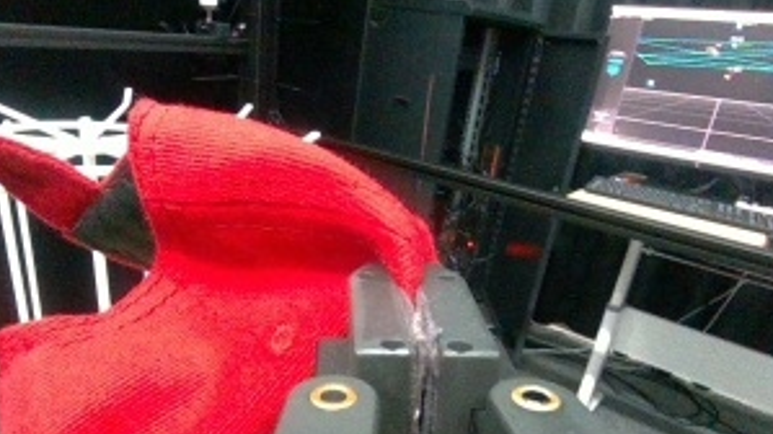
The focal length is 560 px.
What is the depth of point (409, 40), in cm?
155.7
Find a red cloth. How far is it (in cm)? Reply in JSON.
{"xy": [179, 412], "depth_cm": 13.6}
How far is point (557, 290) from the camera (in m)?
2.246
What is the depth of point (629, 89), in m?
1.461
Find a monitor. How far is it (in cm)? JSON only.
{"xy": [740, 91], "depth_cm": 132.8}
